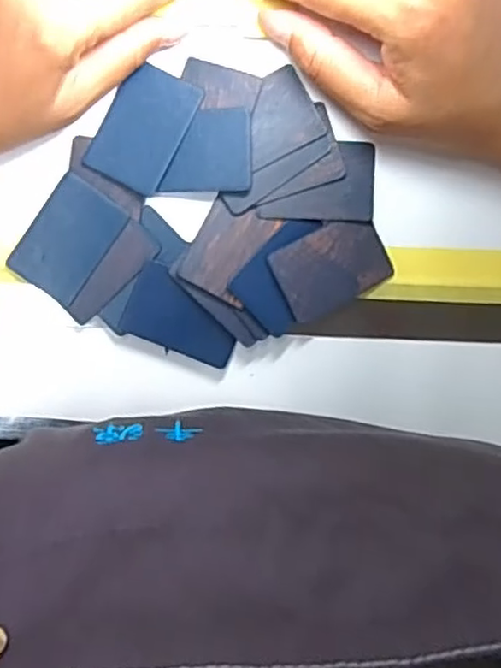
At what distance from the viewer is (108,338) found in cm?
30.1

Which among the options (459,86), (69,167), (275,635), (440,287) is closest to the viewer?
(275,635)

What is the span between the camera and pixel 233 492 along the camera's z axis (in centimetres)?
22.1

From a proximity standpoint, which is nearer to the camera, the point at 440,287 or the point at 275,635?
the point at 275,635

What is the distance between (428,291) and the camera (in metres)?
0.313

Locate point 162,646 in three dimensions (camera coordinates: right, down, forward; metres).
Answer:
(-0.023, 0.076, 0.176)

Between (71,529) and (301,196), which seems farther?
(301,196)

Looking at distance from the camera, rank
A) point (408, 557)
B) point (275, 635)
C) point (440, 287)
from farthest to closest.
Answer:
point (440, 287), point (408, 557), point (275, 635)

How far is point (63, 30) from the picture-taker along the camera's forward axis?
209mm

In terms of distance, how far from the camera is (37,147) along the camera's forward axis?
0.275 meters

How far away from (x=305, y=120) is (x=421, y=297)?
0.320 ft

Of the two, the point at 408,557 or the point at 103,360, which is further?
the point at 103,360

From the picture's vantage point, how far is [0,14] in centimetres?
20.1

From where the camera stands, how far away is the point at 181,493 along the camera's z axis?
21.7 cm

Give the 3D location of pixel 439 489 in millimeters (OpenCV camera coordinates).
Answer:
(58, 47, 226)

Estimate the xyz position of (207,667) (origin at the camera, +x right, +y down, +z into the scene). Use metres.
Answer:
(-0.012, 0.079, 0.173)

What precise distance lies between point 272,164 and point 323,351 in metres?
0.091

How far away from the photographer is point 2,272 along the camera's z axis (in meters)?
0.285

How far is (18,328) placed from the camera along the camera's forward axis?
0.294 metres

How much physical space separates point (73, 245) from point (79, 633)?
159 mm

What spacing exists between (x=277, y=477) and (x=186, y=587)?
5.0cm

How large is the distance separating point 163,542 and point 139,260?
0.417 feet

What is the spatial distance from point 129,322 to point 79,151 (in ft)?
0.261
